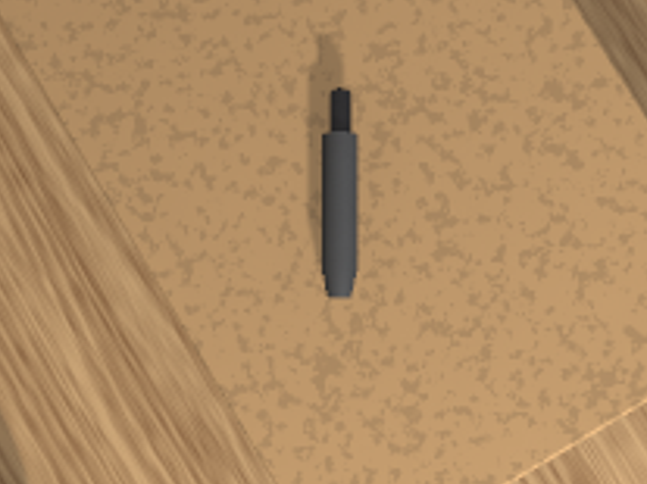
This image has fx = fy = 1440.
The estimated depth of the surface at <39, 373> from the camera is forty centimetres.
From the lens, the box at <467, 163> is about thirty-five centimetres away.
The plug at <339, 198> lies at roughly thirty-five centimetres from the camera.
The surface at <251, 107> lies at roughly thirty-six centimetres from the camera.
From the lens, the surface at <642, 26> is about thirty-seven centimetres away.
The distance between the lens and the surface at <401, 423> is thirty-five centimetres.
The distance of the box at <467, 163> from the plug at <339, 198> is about three centimetres.
